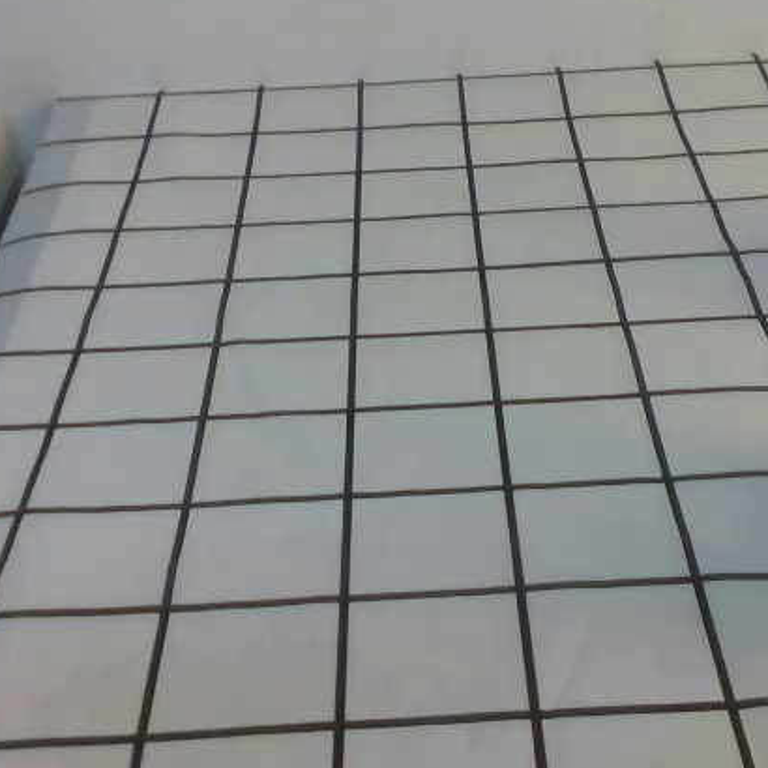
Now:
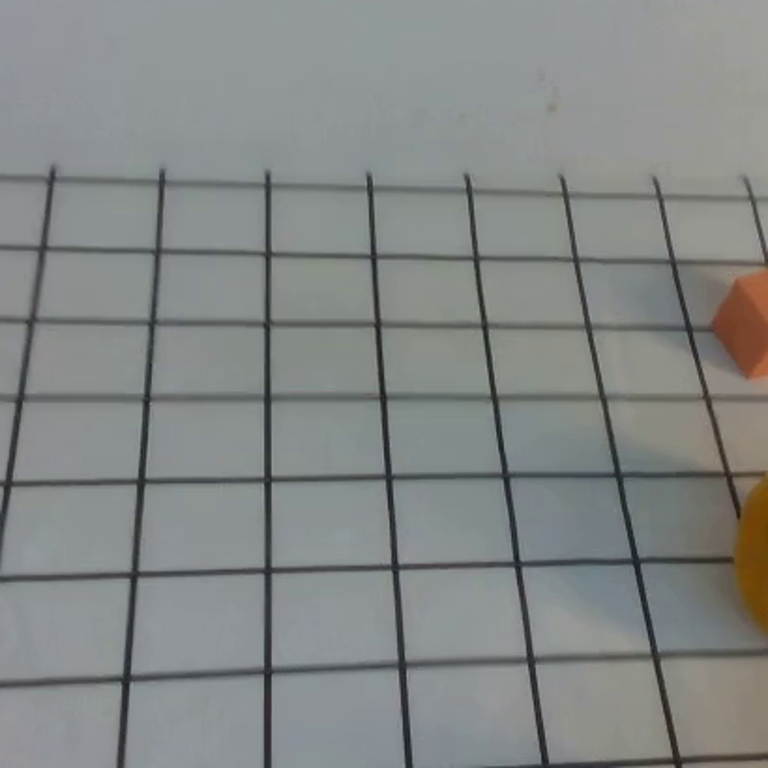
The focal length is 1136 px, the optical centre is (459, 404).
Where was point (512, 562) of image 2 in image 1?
[754, 315]
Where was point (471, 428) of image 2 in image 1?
[689, 222]
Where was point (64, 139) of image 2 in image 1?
[271, 40]
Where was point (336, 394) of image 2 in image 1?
[544, 209]
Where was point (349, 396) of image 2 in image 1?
[558, 209]
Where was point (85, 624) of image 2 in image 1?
[307, 373]
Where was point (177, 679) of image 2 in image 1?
[404, 409]
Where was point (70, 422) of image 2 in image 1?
[283, 238]
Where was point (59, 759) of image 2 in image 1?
[286, 470]
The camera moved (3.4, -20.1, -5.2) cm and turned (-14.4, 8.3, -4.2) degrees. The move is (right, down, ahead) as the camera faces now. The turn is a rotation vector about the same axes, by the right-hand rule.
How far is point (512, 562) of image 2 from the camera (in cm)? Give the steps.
Match in image 1: (754, 315)
Lens distortion: small
Without the rotation = (754, 315) rotated by (14.4, -8.3, 4.2) degrees = (610, 39)
Parallax in y = 39 - 562 = -523 px
Pixels from centre = 39 - 404 = -365 px
Depth = (focal length · move down - pixels from centre · move ahead) / parallax = (1136 · (-20.1) - (-365) · (-5.2)) / (-523) = (-22833.6 - 1898) / (-523) = -24731.6 / (-523) = 47.3 cm
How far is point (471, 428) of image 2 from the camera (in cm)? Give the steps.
Match in image 1: (689, 222)
Lens distortion: small
Without the rotation = (689, 222) rotated by (14.4, -8.3, 4.2) degrees = (555, -70)
Parallax in y = -70 - 428 = -498 px
Pixels from centre = -70 - 404 = -474 px
Depth = (focal length · move down - pixels from centre · move ahead) / parallax = (1136 · (-20.1) - (-474) · (-5.2)) / (-498) = (-22833.6 - 2464.8) / (-498) = -25298.4 / (-498) = 50.8 cm
